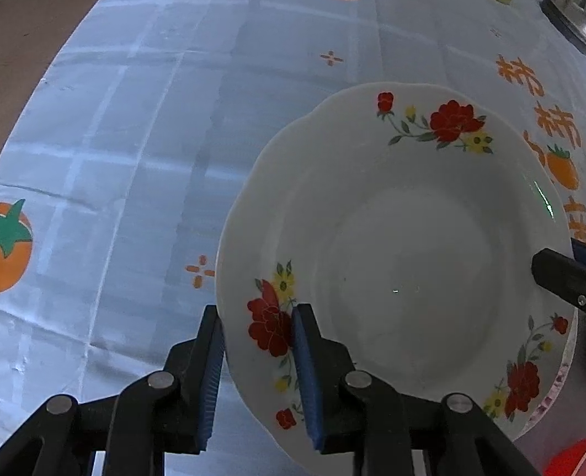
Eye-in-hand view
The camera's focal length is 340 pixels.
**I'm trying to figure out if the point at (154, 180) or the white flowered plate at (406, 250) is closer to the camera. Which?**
The white flowered plate at (406, 250)

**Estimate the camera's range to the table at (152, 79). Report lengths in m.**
0.256 metres

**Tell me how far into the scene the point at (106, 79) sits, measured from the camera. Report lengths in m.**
0.253 metres

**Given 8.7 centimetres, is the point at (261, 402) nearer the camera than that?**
No

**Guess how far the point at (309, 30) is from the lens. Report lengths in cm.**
29.2 centimetres

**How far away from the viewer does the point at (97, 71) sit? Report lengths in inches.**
10.0 inches

